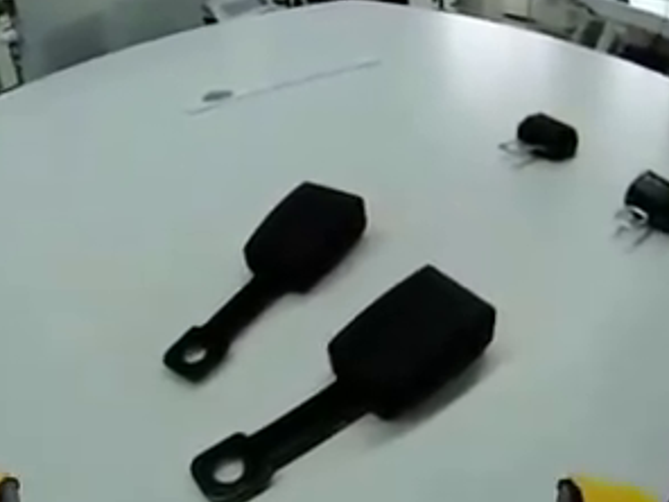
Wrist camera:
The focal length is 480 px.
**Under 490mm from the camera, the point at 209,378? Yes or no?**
Yes.

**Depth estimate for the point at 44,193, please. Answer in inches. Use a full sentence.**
The estimated depth of the point at 44,193 from the camera is 16.1in.

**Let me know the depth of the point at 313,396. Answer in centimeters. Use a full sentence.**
Seen from the camera, the point at 313,396 lies at a depth of 21.8cm.

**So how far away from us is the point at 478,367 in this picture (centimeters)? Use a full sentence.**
Seen from the camera, the point at 478,367 lies at a depth of 23.3cm.

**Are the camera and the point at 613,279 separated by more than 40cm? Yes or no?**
No.

